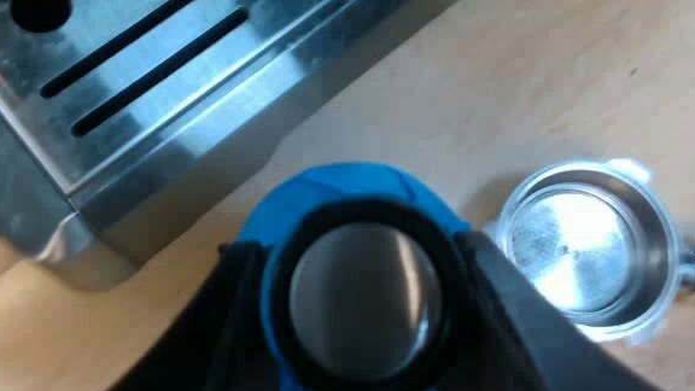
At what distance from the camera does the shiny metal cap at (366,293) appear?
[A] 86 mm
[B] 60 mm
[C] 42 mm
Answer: A
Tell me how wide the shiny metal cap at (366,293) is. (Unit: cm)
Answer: 1.8 cm
